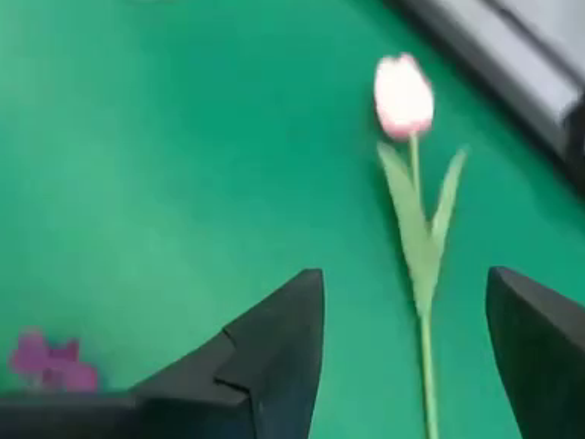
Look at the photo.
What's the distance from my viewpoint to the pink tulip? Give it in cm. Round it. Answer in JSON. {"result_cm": 28}
